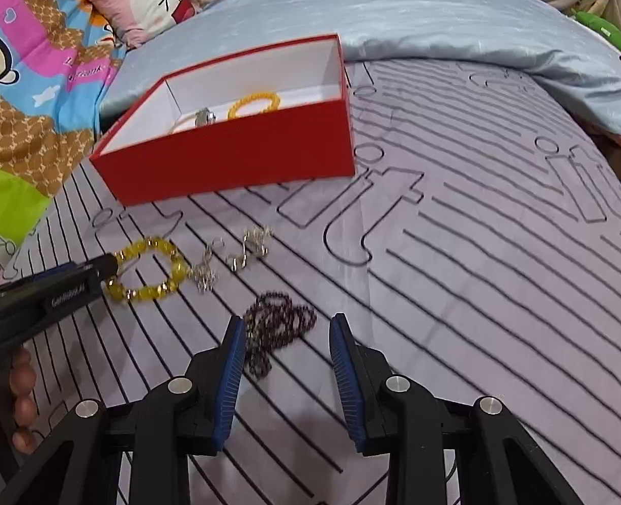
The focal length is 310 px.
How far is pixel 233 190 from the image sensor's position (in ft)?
0.828

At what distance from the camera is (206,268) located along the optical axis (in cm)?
21.1

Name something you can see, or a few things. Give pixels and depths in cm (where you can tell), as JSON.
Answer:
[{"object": "striped bedspread", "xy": [488, 262], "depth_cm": 17.3}, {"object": "dark necklace", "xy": [280, 329]}]

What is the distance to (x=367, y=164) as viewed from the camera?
24.3cm

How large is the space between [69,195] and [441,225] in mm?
417

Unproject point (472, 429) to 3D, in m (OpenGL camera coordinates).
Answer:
(0.043, -0.046, -0.065)

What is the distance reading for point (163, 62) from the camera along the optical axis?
1.551 feet

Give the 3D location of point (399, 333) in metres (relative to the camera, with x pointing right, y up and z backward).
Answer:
(0.048, -0.043, -0.162)

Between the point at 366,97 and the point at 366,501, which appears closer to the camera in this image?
the point at 366,501

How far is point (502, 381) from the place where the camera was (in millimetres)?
132

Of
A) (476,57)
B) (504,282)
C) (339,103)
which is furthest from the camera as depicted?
(476,57)

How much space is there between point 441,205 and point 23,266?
0.428 meters

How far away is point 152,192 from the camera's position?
25.7 centimetres

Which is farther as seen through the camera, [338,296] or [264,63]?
[264,63]

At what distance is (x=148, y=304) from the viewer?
0.203m

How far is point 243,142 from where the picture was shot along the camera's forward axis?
21.3 centimetres

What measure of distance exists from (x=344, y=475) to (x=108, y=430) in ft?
0.365

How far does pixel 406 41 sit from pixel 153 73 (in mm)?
420
